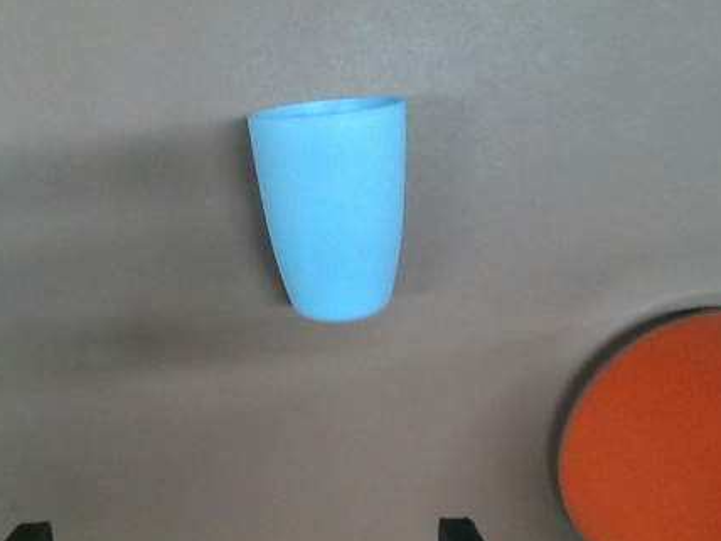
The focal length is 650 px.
Looking at this frame, how far are the fingertips from the small light-blue tapered plastic cup at column 329, row 159? Give it in cm. Just the number.
18.6
Please say if the orange can at column 693, row 467 is on the left or right of the tool.
right
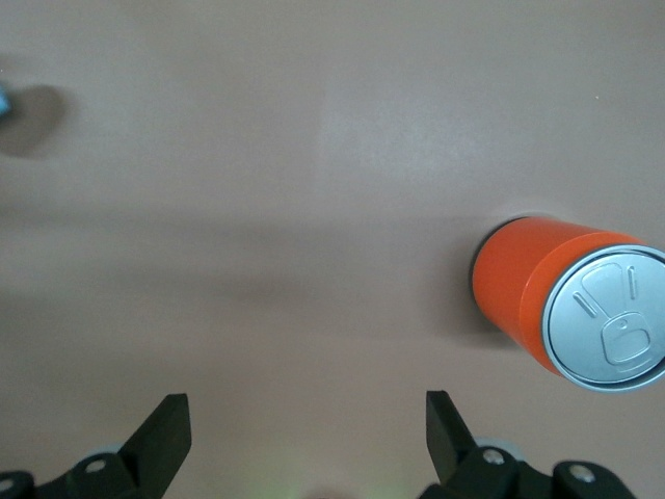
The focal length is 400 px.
Looking at this frame, how far are the fingertips from the orange can at column 576, row 291? Give it in cm. Just the number.
36.8
